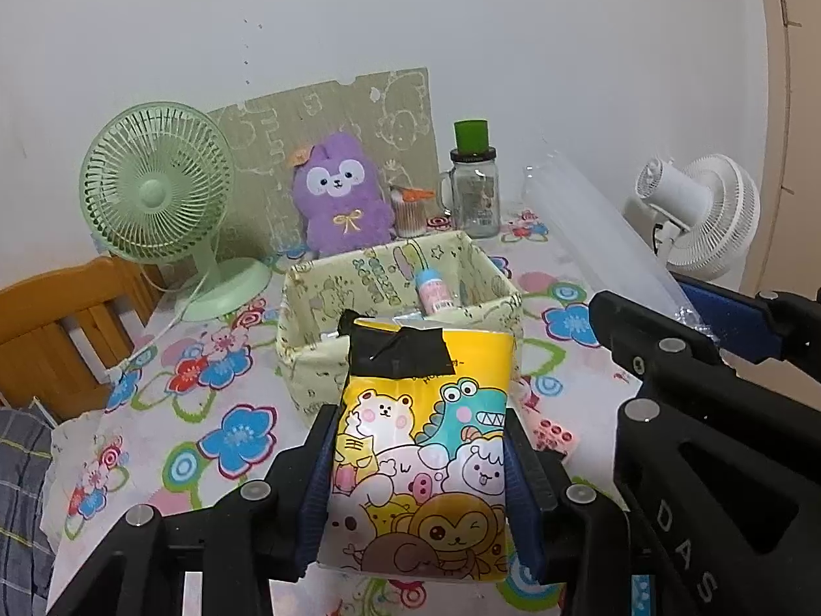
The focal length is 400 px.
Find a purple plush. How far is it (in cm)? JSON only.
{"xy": [346, 213], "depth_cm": 58.1}
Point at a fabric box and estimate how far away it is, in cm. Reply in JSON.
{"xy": [371, 281], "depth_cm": 43.2}
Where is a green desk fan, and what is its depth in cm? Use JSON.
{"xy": [158, 166], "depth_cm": 38.7}
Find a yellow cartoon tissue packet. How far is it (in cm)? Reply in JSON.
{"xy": [418, 448], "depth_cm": 9.9}
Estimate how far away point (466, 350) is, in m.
0.12
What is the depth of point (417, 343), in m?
0.12
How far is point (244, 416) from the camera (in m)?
0.37
